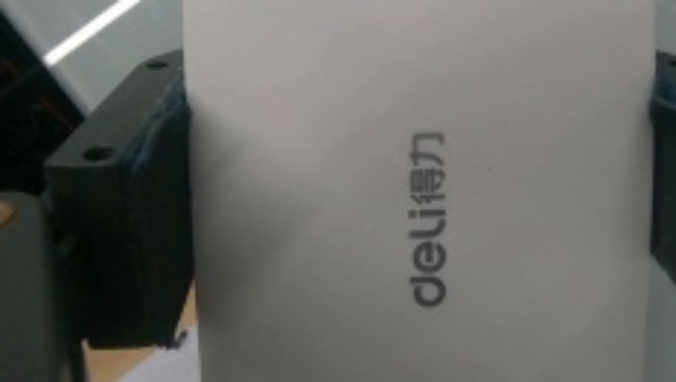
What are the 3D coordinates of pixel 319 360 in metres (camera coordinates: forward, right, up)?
(0.100, -0.003, -0.026)

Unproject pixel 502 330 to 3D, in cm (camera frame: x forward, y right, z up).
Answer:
(9.7, 2.5, -2.1)

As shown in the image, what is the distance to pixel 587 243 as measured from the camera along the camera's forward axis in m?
0.094

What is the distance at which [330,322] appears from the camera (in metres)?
0.099

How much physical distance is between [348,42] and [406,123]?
0.58 inches

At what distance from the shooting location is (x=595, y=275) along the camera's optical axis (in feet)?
0.311

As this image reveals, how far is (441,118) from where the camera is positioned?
0.092m

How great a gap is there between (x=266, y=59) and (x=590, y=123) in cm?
4.9

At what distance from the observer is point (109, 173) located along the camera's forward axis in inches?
2.93

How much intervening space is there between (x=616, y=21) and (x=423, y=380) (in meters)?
0.061

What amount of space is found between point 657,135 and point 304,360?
0.207ft

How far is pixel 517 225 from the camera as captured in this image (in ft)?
0.309

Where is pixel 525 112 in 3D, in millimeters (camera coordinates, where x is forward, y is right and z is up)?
(91, 28, 12)

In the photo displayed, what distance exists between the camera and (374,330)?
99 millimetres

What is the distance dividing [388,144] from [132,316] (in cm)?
4.1

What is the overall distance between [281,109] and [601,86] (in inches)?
1.87

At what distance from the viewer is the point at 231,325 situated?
0.100 metres

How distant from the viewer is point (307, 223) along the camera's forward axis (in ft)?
0.314
